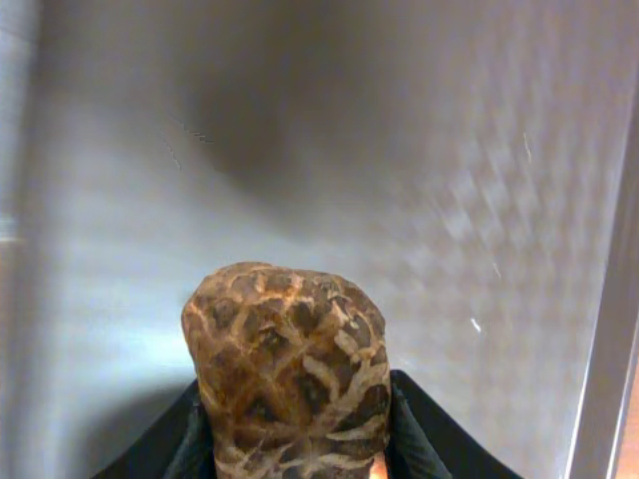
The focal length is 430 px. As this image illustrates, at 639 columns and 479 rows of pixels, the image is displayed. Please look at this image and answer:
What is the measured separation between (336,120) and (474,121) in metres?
0.07

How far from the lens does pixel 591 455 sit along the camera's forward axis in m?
0.25

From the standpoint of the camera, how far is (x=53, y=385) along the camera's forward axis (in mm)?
174

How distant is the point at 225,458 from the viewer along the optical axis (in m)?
0.08

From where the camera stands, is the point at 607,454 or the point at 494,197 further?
the point at 607,454

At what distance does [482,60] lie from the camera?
209 mm

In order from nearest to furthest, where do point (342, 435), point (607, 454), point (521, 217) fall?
point (342, 435)
point (521, 217)
point (607, 454)

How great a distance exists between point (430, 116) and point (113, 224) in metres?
0.15

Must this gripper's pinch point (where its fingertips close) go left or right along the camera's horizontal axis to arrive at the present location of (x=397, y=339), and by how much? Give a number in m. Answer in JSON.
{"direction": "right", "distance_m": 0.042}

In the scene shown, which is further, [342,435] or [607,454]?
[607,454]

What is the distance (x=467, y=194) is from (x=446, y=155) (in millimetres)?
22

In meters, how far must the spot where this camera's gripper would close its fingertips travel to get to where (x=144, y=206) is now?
0.12

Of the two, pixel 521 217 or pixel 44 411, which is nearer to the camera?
pixel 44 411

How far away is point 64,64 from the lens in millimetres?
164

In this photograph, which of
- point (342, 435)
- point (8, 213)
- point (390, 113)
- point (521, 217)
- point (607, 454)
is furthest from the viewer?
point (607, 454)

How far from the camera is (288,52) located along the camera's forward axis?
18.6cm

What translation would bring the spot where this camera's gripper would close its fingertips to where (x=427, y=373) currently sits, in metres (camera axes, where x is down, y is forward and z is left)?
(0.033, 0.122, -0.059)

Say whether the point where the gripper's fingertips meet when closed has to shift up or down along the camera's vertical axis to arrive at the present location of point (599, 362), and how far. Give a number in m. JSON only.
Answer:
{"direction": "down", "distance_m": 0.034}

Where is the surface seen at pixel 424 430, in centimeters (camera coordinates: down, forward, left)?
(2.9, 6.7, -1.6)

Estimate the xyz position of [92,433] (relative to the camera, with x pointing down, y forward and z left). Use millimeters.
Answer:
(83, 180, 97)

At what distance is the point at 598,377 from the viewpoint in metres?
0.24

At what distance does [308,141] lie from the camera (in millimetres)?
192

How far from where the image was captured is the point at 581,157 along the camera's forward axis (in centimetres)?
22.8

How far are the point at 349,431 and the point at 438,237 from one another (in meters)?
0.14

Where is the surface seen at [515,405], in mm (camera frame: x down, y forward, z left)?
(88, 232, -104)

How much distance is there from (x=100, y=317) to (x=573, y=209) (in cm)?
23.5

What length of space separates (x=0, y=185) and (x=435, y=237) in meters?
0.19
